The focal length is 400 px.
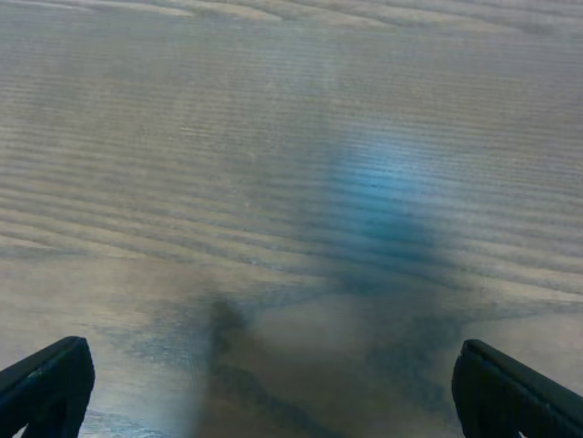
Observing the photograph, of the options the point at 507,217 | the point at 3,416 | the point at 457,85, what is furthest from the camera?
the point at 457,85

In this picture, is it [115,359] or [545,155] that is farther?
[545,155]

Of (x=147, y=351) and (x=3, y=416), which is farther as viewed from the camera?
(x=147, y=351)

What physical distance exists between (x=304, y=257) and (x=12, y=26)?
26.4 centimetres

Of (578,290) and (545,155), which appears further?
(545,155)

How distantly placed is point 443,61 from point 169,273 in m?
0.21

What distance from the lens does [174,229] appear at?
0.20 meters

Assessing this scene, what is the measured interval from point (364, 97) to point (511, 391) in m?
0.19

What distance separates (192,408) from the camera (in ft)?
0.53

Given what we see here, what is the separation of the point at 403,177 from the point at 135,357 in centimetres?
15.8

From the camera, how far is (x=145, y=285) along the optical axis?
18.3 centimetres

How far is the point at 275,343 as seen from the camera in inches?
6.80

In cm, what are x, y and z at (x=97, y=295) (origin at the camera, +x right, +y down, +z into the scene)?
(-9.1, 3.6, 18.0)

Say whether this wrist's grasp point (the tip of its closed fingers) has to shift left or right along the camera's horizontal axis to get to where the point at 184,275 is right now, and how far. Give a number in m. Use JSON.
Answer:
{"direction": "left", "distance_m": 0.045}

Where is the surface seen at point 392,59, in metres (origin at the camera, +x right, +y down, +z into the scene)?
(0.063, -0.101, 0.252)

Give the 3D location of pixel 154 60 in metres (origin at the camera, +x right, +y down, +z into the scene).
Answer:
(-0.088, -0.102, 0.249)

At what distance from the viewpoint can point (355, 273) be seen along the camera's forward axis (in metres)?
0.19

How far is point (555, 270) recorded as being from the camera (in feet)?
0.62

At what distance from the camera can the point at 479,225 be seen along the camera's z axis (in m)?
0.20

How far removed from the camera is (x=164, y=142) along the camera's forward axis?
0.721 ft

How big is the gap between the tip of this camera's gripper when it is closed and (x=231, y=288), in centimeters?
9.1

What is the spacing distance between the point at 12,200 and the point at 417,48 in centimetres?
25.6

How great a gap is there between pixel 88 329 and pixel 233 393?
73 mm

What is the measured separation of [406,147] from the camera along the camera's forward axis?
22.1 cm

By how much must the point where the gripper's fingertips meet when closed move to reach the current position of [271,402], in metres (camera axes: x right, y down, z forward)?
(-0.002, 0.042, 0.067)

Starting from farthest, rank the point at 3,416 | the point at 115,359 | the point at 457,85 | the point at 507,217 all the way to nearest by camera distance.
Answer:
the point at 457,85 → the point at 507,217 → the point at 115,359 → the point at 3,416

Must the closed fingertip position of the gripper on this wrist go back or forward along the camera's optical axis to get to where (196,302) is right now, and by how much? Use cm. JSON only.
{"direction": "forward", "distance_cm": 8.5}
